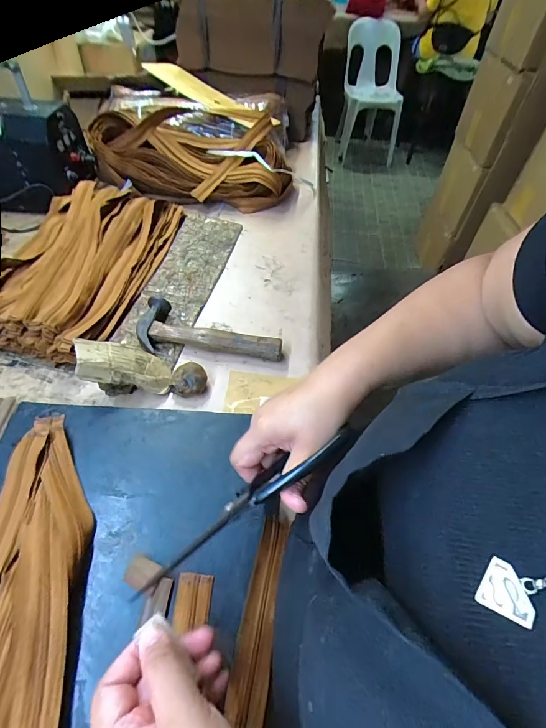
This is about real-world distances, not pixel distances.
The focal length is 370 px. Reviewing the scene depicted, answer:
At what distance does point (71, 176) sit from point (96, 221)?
121 millimetres

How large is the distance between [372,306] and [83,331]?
1.354 m

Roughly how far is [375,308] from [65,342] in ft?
4.523

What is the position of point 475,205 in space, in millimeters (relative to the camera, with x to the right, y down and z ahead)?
(848, -666, 1530)

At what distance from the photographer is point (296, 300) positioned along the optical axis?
0.584 m

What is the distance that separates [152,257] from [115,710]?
21.42 inches

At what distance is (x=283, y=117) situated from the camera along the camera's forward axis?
823mm

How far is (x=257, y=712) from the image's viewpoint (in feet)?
0.840

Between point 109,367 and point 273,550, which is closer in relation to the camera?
point 273,550

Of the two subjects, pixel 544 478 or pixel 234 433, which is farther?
pixel 234 433

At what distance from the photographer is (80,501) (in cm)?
35.6

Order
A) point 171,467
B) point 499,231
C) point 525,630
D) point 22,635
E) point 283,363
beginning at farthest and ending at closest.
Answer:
point 499,231
point 283,363
point 171,467
point 22,635
point 525,630

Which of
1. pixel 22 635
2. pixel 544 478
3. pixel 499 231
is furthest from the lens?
pixel 499 231

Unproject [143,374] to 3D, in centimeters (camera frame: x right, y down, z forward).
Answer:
(-15.7, 1.2, 44.2)

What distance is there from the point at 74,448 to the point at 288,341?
0.978ft

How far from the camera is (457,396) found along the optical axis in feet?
0.676

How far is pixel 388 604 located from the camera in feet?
0.497

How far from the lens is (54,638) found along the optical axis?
282 mm

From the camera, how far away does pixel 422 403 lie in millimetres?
225

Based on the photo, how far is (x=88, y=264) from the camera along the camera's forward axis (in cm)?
56.3

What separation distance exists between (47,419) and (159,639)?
0.273 m

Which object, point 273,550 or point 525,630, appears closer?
point 525,630

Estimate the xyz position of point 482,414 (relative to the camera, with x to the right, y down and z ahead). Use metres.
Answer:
(0.111, 0.027, 0.193)
